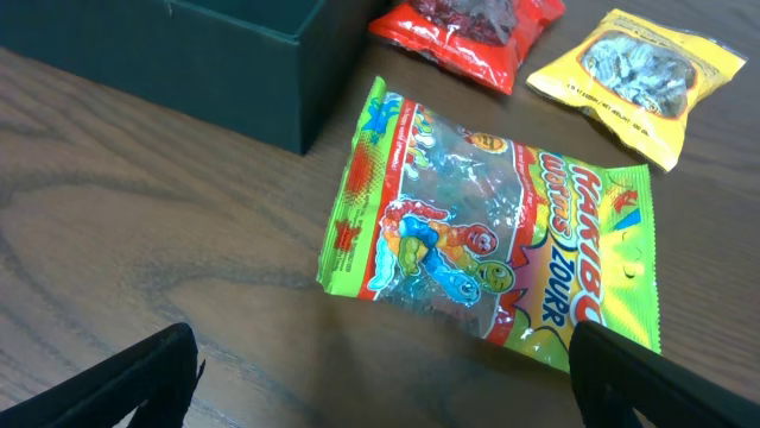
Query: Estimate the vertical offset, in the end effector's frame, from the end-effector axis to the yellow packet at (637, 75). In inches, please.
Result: Up: 1.8 inches.
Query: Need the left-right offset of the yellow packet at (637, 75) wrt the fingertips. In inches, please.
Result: Right: 7.4 inches.
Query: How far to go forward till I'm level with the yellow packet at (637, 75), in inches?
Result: 8.7 inches.
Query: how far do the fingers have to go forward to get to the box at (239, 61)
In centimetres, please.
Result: 12.1 centimetres.
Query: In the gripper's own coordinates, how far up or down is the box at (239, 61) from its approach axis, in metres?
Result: Up: 0.061 metres.
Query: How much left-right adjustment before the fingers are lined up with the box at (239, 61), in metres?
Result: Left: 0.065 metres.
